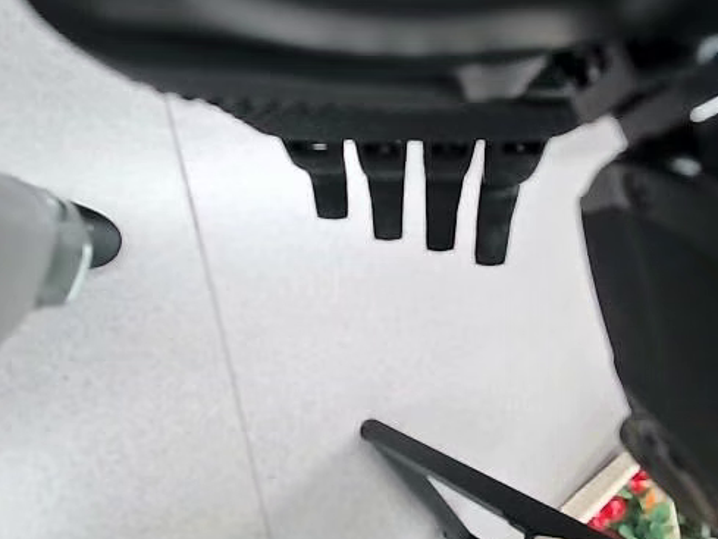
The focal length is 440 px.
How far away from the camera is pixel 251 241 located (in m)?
0.575

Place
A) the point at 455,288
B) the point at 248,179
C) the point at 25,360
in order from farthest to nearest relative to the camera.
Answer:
the point at 455,288, the point at 248,179, the point at 25,360

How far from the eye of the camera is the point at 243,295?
568 millimetres

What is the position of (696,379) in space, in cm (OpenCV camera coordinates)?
(5.8, 1.9, 7.0)

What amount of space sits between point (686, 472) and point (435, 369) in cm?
68.6

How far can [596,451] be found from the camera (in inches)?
42.50

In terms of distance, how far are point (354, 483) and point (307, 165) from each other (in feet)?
2.070

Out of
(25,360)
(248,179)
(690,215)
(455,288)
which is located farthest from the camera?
(455,288)

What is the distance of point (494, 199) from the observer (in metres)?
0.145

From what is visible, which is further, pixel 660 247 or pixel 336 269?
pixel 336 269

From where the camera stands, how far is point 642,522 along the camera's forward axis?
2.820ft

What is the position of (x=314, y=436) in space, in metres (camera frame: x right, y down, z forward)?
(-0.060, 0.232, 0.621)

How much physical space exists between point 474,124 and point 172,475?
56.0 cm

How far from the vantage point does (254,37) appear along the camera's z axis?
5.4 centimetres

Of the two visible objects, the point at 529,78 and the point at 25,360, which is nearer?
the point at 529,78

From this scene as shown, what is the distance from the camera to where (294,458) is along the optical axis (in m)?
0.602

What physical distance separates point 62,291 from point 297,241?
31.3 centimetres

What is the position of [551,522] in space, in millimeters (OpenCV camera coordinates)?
(182, 239, 399)

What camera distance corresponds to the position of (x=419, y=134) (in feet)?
0.287

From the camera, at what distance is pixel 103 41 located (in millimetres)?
57

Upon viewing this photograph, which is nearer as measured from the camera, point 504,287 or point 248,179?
point 248,179

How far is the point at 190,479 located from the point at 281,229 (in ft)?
1.034

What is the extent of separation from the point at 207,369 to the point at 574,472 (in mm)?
919
